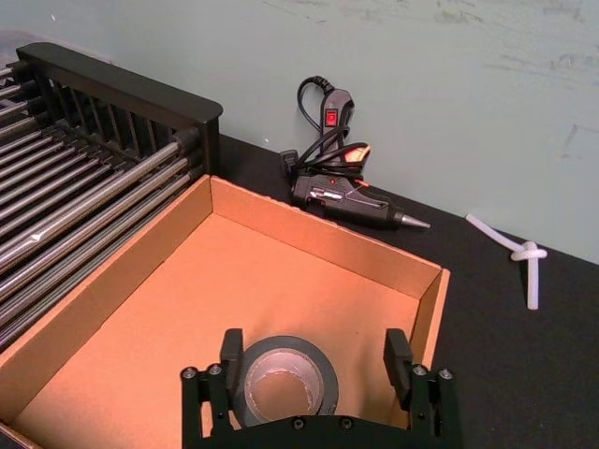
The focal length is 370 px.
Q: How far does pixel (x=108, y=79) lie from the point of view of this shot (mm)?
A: Pixel (x=108, y=79) sits about 303 mm away.
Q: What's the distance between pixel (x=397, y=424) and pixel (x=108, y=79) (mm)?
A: 330 mm or so.
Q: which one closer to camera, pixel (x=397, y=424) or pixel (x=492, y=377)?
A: pixel (x=397, y=424)
